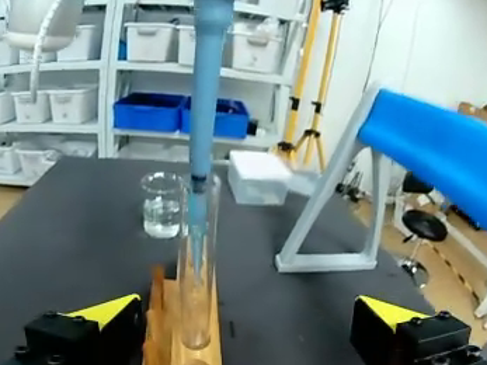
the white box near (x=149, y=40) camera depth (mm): 1468
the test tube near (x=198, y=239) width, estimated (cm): 2
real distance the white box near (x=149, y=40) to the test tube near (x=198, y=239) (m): 1.70
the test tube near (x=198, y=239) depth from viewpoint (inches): 6
